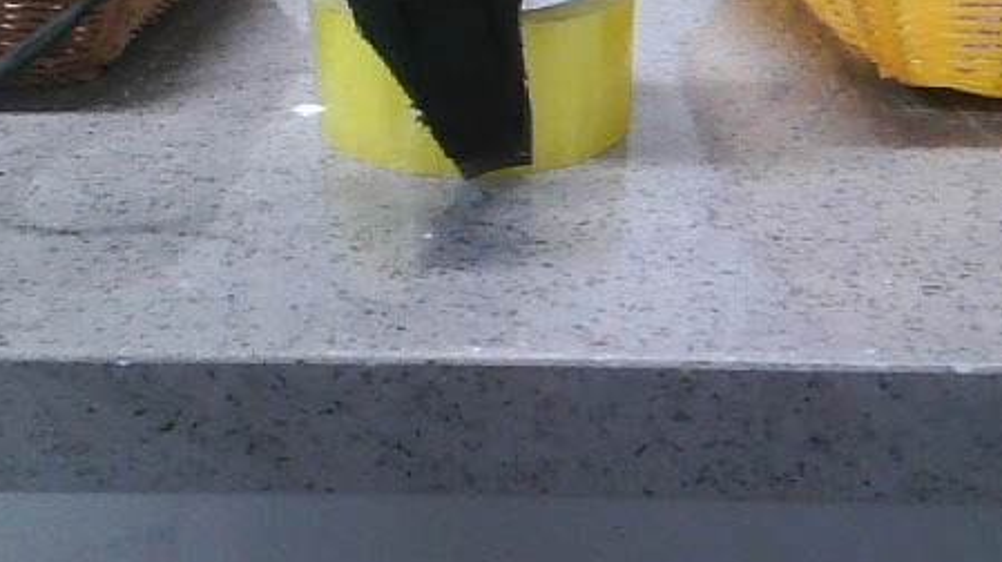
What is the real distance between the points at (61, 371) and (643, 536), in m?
0.153
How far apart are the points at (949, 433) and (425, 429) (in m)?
0.121
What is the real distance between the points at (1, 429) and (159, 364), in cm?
4.3
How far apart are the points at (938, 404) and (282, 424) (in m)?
0.152
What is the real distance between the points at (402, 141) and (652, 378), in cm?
12.6
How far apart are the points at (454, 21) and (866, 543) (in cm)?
17.9
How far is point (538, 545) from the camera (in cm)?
29.4
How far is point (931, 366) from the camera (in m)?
0.249
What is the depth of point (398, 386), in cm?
25.3
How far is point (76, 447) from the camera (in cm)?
26.1
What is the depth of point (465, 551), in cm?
29.5
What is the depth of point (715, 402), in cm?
25.2
